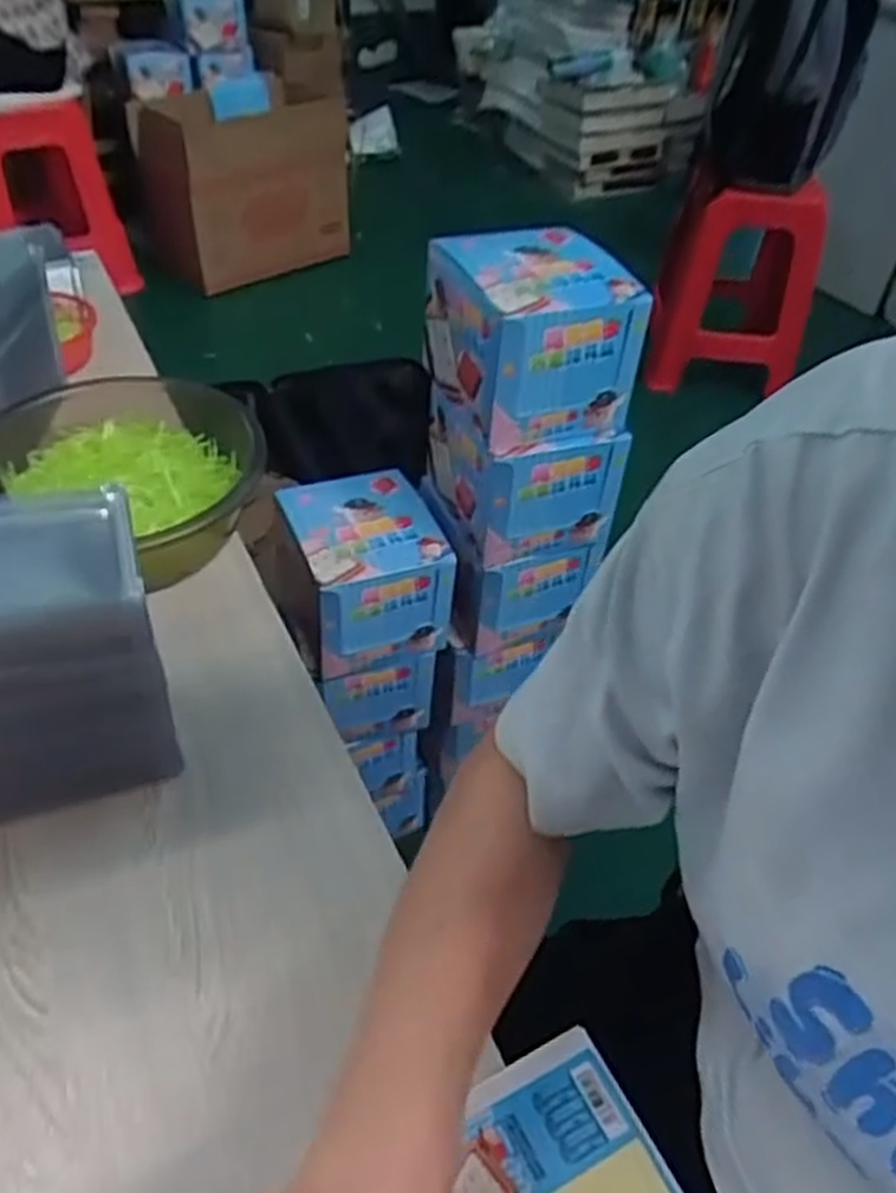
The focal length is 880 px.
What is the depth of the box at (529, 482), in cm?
89.8
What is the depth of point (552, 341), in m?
0.757
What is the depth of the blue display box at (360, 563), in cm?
94.0
